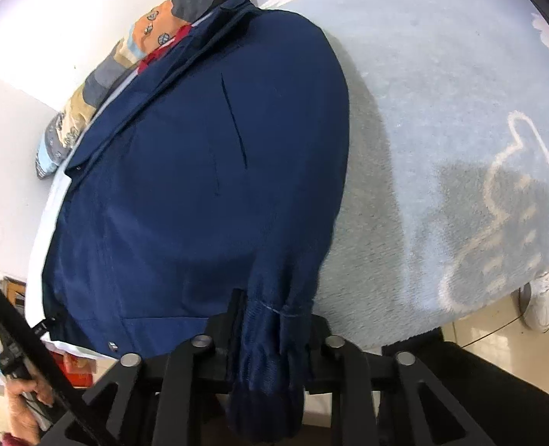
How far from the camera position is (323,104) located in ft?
0.37

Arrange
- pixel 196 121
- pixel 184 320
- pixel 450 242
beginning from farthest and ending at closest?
pixel 196 121, pixel 184 320, pixel 450 242

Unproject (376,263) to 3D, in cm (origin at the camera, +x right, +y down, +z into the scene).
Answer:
(4.9, 1.9, 10.4)

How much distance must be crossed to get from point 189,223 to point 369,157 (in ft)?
0.38

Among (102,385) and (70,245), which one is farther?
(70,245)

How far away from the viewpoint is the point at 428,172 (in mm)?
98

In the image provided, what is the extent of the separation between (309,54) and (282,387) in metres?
0.20

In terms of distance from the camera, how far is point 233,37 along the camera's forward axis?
23.4cm

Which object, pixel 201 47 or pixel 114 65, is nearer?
pixel 201 47

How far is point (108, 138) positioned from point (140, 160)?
21.8 cm

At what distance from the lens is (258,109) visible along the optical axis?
15.4 centimetres

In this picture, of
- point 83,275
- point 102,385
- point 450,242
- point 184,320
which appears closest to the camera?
point 102,385

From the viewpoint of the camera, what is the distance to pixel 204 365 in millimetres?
63

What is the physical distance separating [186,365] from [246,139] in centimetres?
13.6

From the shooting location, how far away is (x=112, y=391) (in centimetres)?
4.3

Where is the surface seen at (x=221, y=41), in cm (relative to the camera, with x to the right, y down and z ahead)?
(-6.6, -23.8, 23.7)

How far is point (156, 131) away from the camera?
0.743 feet

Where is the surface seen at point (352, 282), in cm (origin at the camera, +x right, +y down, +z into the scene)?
(3.7, 2.8, 10.6)

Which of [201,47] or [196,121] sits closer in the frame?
[196,121]

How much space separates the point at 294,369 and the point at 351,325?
50 mm

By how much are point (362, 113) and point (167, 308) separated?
0.18 meters

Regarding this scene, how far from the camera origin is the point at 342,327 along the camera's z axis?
104 mm

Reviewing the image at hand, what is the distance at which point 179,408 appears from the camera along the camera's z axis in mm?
41
